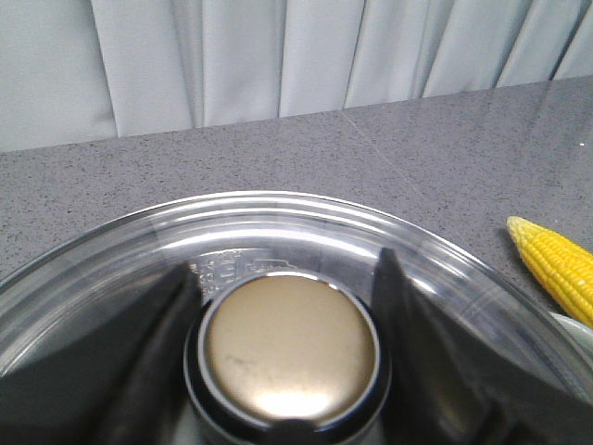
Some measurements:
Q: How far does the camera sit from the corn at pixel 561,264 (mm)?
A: The estimated depth of the corn at pixel 561,264 from the camera is 360 millimeters.
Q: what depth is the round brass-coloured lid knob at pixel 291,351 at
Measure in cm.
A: The round brass-coloured lid knob at pixel 291,351 has a depth from the camera of 9.5 centimeters.
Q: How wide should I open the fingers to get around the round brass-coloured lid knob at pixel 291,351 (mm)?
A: The span of the round brass-coloured lid knob at pixel 291,351 from edge to edge is 37 millimeters.
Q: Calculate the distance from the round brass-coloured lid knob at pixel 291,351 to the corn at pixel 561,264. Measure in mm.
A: The round brass-coloured lid knob at pixel 291,351 and the corn at pixel 561,264 are 338 millimeters apart.
